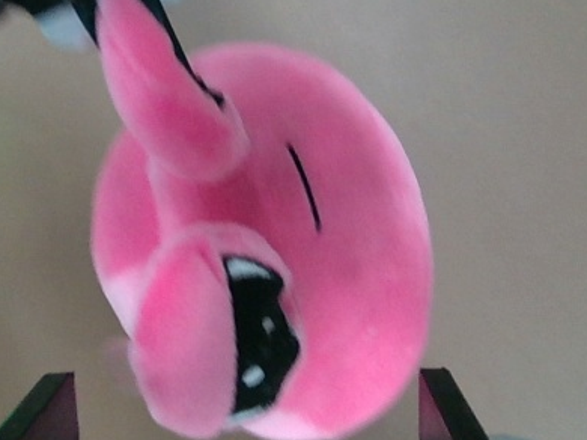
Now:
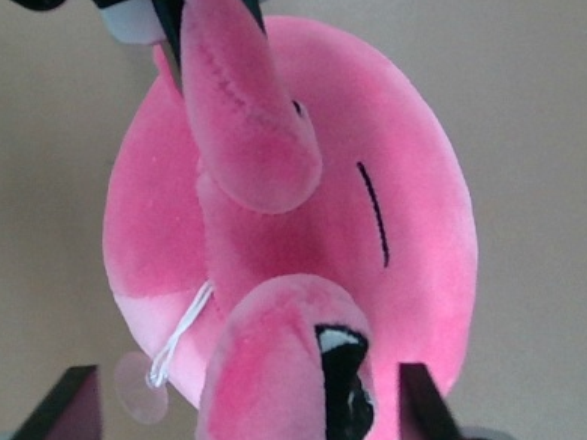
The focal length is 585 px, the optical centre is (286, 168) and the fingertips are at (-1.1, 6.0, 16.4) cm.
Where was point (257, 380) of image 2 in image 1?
[168, 292]
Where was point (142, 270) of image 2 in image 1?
[116, 253]
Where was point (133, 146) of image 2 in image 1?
[109, 159]
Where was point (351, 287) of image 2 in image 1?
[278, 242]
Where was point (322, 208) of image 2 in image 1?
[252, 180]
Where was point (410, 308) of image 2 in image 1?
[348, 270]
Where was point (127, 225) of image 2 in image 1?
[105, 220]
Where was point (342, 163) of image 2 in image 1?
[271, 144]
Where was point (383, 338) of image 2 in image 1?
[321, 295]
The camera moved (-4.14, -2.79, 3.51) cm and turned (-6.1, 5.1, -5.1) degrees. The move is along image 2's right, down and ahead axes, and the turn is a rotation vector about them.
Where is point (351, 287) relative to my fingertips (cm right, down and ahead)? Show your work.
Match in image 1: (278, 242)
Lens distortion: small
Without the rotation = (278, 242) rotated by (6.1, -5.1, 5.1) degrees = (222, 176)
Disparity in x = 222 - 351 = -129 px
Pixels from centre = 222 - 286 = -64 px
Depth = (focal length · move right - pixels from centre · move ahead) / disparity = (585 · (-4.14) - (-64) · 3.51) / (-129) = (-2421.9 - (-224.64)) / (-129) = -2197.26 / (-129) = 17.0 cm
Right of the camera = (x - centre x) · depth / focal length = (351 - 286) · 17.0 / 585 = 1.9 cm
Down from the camera = (y - centre y) · depth / focal length = (287 - 168) · 17.0 / 585 = 3.5 cm
From the fingertips = (right, down, depth) - fingertips = (1.9, 3.5, 17.0) - (-1.1, 6.0, 16.4) = (3.0, -2.5, 0.6) cm
Is that point where the fingertips would close? no
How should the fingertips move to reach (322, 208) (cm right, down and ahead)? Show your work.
Match in image 1: (252, 180)
Lens distortion: small
Without the rotation = (252, 180) rotated by (6.1, -5.1, 5.1) degrees = (201, 112)
Disparity in x = 201 - 322 = -121 px
Pixels from centre = 201 - 286 = -85 px
Depth = (focal length · move right - pixels from centre · move ahead) / disparity = (585 · (-4.14) - (-85) · 3.51) / (-121) = (-2421.9 - (-298.35)) / (-121) = -2123.55 / (-121) = 17.6 cm
Right of the camera = (x - centre x) · depth / focal length = (322 - 286) · 17.6 / 585 = 1.1 cm
Down from the camera = (y - centre y) · depth / focal length = (208 - 168) · 17.6 / 585 = 1.2 cm
From the fingertips = (right, down, depth) - fingertips = (1.1, 1.2, 17.6) - (-1.1, 6.0, 16.4) = (2.2, -4.8, 1.2) cm
Is that point where the fingertips would close? no
